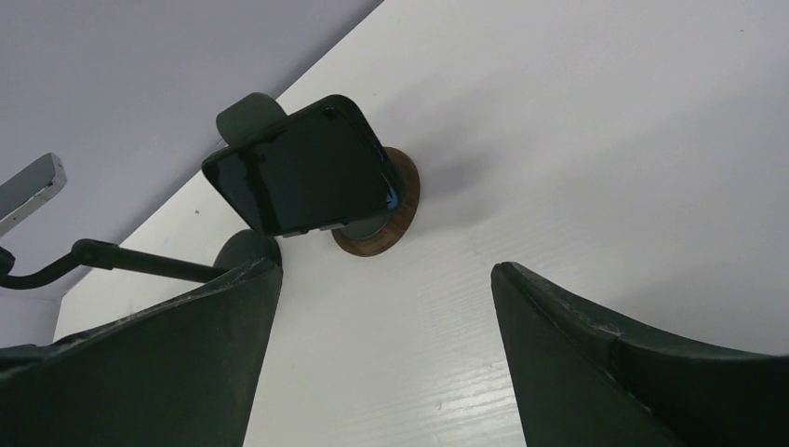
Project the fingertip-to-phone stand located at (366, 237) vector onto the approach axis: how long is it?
It's 11.3 centimetres.
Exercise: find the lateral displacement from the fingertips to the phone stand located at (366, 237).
I'd say 1.8 centimetres left.
